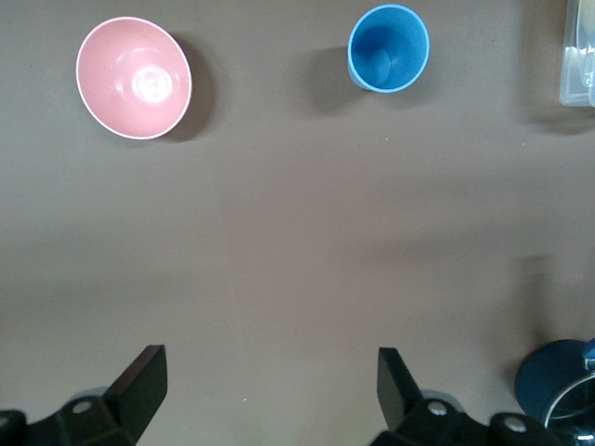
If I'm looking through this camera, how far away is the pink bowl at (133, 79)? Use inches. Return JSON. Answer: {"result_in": 18.0}
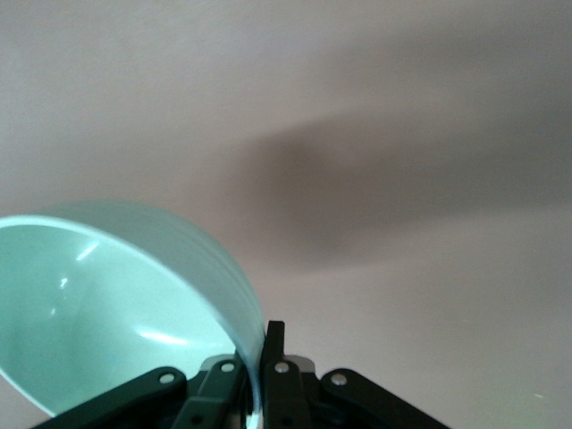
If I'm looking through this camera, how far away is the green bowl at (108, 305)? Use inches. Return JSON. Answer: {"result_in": 7.1}
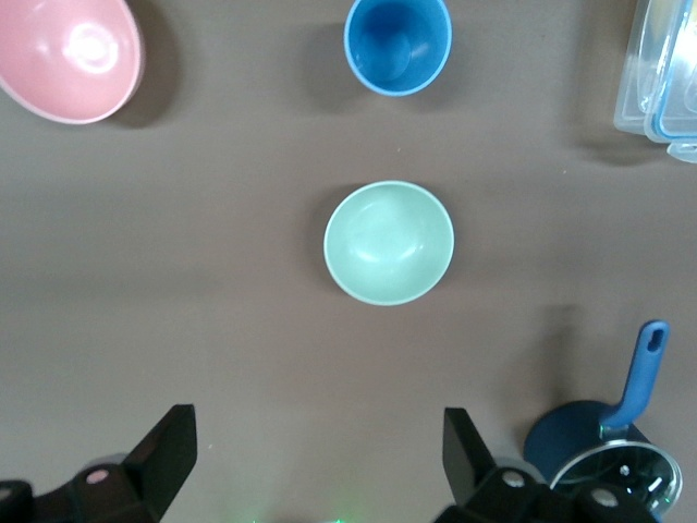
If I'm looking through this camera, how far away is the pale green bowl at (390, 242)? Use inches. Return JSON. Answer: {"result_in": 19.3}
